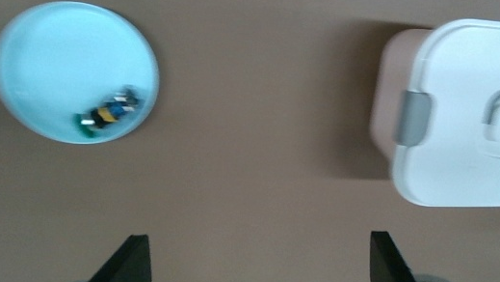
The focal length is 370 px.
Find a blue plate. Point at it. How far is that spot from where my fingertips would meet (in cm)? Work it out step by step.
Where the fingertips would meet: pixel (262, 240), depth ~ 16.4 cm
Blue plate: pixel (65, 55), depth ~ 48.2 cm
Forward = object depth - fingertip depth = 48.2 - 16.4 = 31.8 cm
Right of the fingertips ~ -27.6 cm
Down from the fingertips ~ -11.8 cm
Distance = sqrt(forward**2 + right**2 + down**2) = sqrt(31.8**2 + (-27.6)**2 + (-11.8)**2) = 43.7 cm
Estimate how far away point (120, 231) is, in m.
0.564
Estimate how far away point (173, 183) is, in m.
0.560
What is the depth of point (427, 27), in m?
0.572
